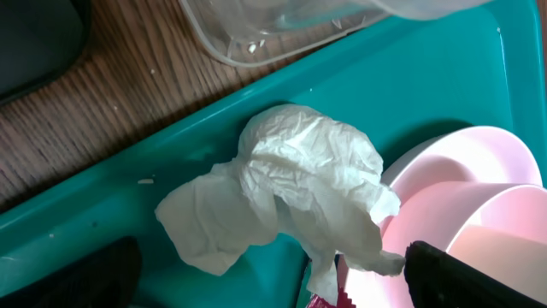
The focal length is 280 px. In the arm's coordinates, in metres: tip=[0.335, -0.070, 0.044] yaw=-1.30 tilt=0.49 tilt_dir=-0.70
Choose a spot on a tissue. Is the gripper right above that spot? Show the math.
Tissue: pixel (299, 188)
Spot straight below the gripper: (257, 236)
Offset right in the image ~ 0.012 m
Offset up in the image ~ 0.021 m
Image right, in the arm's axes = (cos(yaw), sin(yaw)) = (cos(-1.30), sin(-1.30)) = (0.267, -0.964)
Image up, in the arm's axes = (-sin(yaw), cos(yaw)) = (0.964, 0.267)
Move = offset right * image right + offset up * image up = 0.012 * (0.267, -0.964) + 0.021 * (0.964, 0.267) = (0.023, -0.006) m
Goal = tip + move = (0.335, -0.070) + (0.023, -0.006) = (0.358, -0.076) m
Length of the move = sqrt(0.023**2 + (-0.006)**2) = 0.024 m
Lined up (within 0.02 m)? 0.024 >= 0.02, so no
